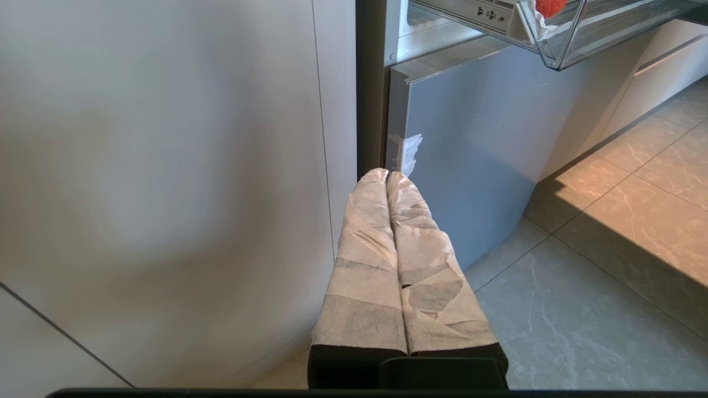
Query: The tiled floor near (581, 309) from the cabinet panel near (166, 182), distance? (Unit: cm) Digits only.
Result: 122.6
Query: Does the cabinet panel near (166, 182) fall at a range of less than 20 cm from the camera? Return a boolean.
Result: False
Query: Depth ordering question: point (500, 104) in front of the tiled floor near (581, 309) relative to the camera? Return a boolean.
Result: True
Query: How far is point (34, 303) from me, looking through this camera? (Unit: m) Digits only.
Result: 0.479
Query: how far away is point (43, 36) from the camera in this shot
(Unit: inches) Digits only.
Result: 13.1
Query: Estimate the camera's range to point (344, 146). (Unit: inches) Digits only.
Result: 25.8
